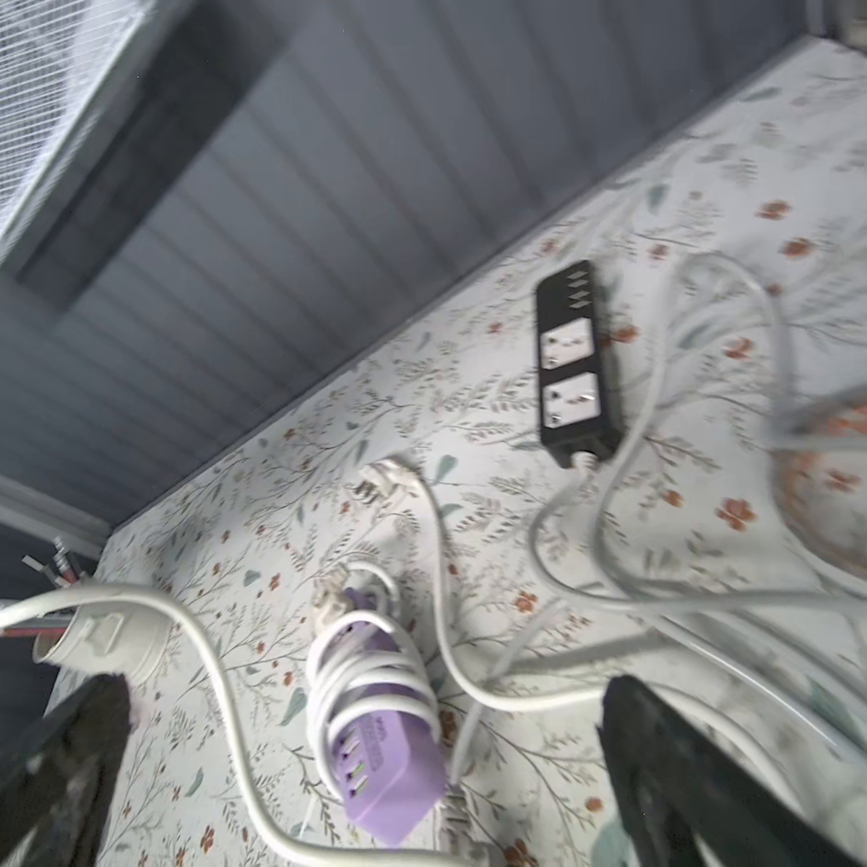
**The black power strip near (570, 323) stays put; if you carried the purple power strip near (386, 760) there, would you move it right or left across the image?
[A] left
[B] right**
B

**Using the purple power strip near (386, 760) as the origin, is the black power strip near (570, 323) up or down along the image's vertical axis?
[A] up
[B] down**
A

